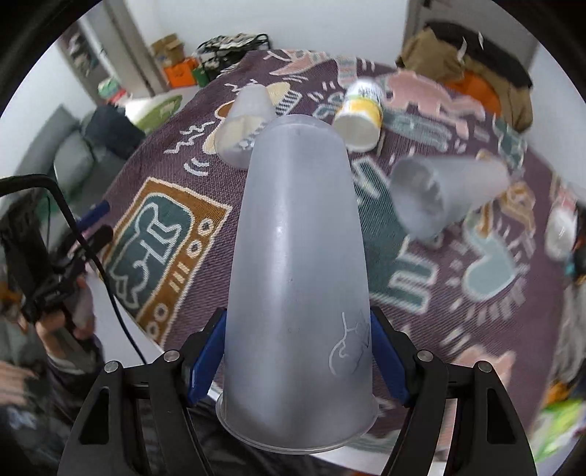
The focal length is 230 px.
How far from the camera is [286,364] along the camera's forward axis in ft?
0.241

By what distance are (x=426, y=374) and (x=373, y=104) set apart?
298 mm

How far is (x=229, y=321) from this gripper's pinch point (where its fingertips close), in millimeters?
49

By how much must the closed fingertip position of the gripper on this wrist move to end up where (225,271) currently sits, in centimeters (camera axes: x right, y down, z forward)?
(-7.8, -1.6, 10.8)

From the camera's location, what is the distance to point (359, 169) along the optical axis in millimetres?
268

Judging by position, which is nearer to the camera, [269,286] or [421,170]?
[269,286]

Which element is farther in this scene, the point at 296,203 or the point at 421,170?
the point at 421,170

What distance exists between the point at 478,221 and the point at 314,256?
282 millimetres

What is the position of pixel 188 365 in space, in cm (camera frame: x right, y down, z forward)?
(-3.8, 4.0, 6.6)

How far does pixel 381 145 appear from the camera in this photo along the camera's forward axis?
281mm

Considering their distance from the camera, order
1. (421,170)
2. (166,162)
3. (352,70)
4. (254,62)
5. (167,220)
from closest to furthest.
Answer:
(421,170), (167,220), (166,162), (352,70), (254,62)

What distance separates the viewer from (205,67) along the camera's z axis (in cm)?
142.0

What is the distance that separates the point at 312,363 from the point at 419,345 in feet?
0.572

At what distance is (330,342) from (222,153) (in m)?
0.256

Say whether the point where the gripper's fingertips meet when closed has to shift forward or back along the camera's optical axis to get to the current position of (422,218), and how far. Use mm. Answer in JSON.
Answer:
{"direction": "forward", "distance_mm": 76}

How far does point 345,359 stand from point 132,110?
10.916 feet

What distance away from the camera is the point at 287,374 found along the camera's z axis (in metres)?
0.073

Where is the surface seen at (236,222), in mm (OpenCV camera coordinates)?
(-70, -34, 256)

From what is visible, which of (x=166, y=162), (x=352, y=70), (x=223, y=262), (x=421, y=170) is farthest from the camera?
(x=352, y=70)

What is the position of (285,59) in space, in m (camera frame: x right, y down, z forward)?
(-0.024, -0.434, 0.371)

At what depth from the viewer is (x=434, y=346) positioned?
18.6 centimetres

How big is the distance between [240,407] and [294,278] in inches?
2.28

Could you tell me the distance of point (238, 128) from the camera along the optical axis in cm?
22.3

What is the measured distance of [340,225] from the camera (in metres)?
0.094

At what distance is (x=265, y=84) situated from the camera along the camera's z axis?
36.8 cm

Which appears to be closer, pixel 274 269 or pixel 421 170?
pixel 274 269

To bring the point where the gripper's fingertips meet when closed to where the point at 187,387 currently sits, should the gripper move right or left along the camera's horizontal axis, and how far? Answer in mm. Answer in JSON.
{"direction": "left", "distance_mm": 38}
